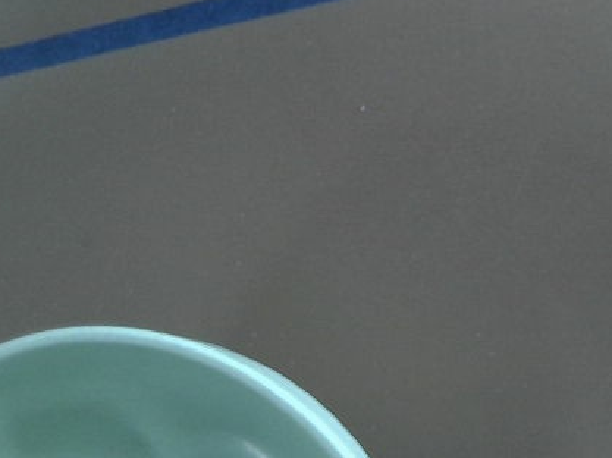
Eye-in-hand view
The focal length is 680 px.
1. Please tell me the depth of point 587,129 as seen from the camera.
19.4 cm
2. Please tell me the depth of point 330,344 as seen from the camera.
21.3 cm
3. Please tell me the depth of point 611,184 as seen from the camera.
19.2 cm
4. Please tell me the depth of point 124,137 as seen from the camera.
23.5 cm
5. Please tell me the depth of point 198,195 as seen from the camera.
22.7 cm
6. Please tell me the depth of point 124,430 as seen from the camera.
19.2 cm
